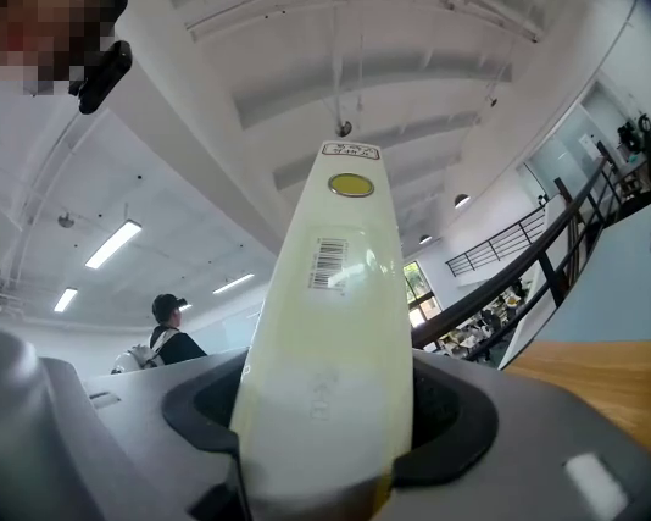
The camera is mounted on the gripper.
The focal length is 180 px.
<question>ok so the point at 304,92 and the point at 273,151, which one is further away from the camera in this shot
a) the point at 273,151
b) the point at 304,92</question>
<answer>a</answer>
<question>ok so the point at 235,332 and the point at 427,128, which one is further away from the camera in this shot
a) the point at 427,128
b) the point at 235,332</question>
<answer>b</answer>
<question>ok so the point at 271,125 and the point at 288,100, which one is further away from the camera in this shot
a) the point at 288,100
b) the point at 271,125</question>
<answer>b</answer>
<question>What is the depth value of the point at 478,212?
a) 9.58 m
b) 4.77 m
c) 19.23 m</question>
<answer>b</answer>
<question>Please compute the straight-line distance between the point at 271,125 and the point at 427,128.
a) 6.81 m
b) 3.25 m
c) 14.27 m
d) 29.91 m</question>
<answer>b</answer>
